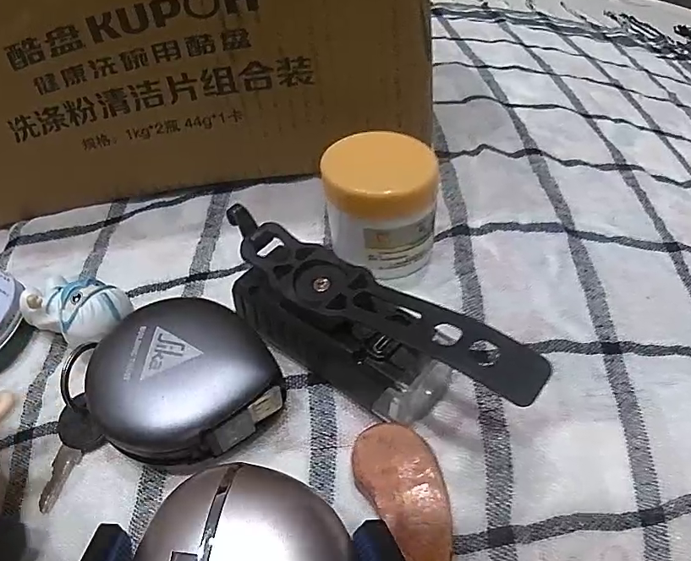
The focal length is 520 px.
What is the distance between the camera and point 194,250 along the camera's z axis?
207 millimetres

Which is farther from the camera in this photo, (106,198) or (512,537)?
(106,198)

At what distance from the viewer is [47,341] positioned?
0.179m

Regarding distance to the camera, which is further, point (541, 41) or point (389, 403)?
point (541, 41)

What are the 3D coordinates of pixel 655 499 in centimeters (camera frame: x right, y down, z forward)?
(9.7, 5.7, 12.7)

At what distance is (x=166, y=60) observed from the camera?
184 mm

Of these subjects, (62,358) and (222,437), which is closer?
(222,437)

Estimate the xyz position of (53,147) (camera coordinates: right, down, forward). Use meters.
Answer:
(-0.124, -0.066, 0.201)

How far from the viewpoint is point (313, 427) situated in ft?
0.487

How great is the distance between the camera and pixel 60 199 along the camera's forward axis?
223mm

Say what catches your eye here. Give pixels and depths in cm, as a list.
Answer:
- white cloth (612, 258): 19.6 cm

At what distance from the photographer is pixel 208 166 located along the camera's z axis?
224 millimetres

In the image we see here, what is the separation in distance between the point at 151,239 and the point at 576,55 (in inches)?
13.70

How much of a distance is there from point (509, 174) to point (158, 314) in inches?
6.69

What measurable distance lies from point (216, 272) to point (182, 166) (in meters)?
0.059

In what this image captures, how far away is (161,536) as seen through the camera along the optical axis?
95mm

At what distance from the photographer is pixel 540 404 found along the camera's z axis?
151 mm

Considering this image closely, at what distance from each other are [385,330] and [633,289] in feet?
0.380
